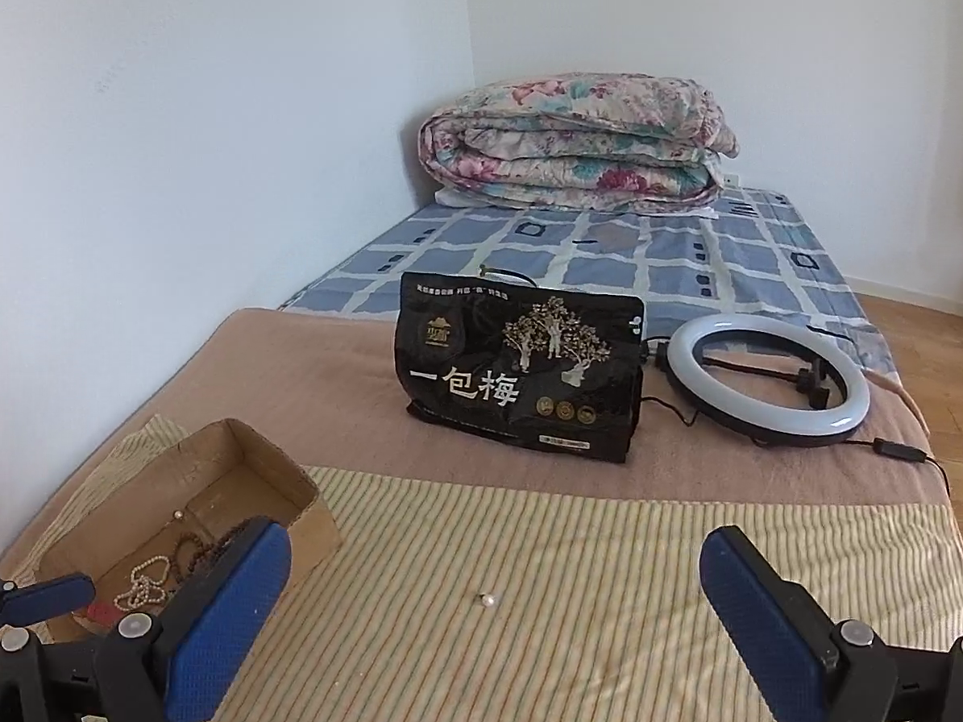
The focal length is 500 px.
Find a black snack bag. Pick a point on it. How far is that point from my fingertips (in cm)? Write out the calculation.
Where the fingertips would meet: at (494, 515), depth ~ 12.9 cm
Black snack bag: at (542, 369), depth ~ 43.7 cm
Ahead = object depth - fingertip depth = 43.7 - 12.9 = 30.8 cm
Right of the fingertips ~ 4.5 cm
Down from the fingertips ~ -4.5 cm
Straight-line distance = sqrt(ahead**2 + right**2 + down**2) = sqrt(30.8**2 + 4.5**2 + (-4.5)**2) = 31.5 cm
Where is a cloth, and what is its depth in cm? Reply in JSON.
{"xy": [569, 140], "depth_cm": 103.1}
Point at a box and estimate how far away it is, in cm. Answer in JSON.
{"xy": [220, 479], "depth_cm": 43.7}
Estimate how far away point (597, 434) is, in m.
0.43
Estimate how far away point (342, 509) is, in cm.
41.6
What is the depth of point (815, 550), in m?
0.32
